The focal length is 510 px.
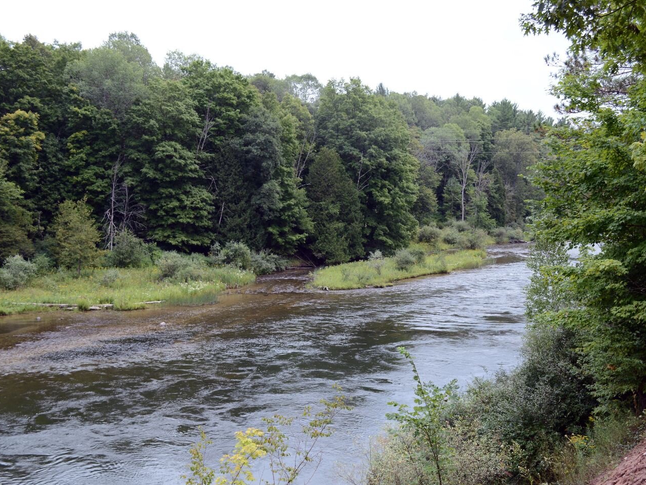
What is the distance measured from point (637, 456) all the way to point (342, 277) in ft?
88.3

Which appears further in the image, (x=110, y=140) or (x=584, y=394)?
(x=110, y=140)

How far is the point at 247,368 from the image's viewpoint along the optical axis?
49.7 ft

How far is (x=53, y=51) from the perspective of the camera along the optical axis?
135 ft

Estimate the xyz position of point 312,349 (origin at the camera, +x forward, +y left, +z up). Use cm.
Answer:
(1714, 35, -363)

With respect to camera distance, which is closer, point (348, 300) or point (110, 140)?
point (348, 300)

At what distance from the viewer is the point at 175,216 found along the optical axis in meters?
37.6

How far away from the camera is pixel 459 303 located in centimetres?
2445

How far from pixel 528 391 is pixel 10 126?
3501 centimetres

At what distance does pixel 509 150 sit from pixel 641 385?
76541mm

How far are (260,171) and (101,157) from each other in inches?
449

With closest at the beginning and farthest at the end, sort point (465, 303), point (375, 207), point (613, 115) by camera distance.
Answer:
point (613, 115) → point (465, 303) → point (375, 207)

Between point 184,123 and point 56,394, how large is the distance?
94.0 feet

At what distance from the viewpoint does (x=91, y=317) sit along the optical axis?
22923mm

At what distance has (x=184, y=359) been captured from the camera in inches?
643

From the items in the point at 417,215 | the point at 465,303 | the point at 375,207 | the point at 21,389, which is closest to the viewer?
the point at 21,389

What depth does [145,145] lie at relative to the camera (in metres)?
38.3

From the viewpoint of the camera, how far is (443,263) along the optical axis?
125 ft

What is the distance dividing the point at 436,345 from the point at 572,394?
7.95 metres

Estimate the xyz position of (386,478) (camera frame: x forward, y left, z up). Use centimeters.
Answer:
(727, -93, -344)

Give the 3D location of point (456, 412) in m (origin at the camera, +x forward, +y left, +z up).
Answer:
(9.69, -2.62, -3.33)

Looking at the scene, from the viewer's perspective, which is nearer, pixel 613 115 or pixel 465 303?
pixel 613 115

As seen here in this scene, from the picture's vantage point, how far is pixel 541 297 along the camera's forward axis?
511 inches
